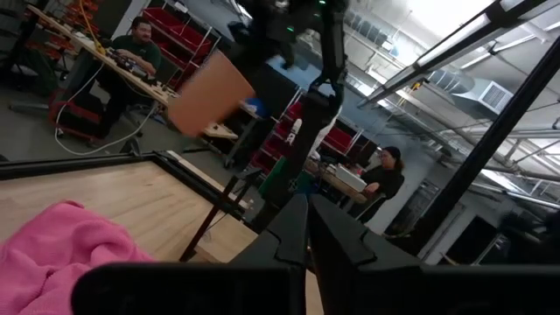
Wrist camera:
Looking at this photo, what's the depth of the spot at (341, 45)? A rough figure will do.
About 0.6 metres
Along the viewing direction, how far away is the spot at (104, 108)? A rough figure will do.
About 2.5 metres
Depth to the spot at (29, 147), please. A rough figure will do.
About 1.9 metres
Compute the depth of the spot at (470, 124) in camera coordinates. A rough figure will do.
About 4.1 metres
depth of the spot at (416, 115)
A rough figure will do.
About 4.6 metres
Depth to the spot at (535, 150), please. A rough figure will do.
About 3.8 metres
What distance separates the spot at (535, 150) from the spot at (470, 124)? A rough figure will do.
About 0.8 metres
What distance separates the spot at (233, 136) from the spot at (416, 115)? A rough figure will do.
About 3.3 metres
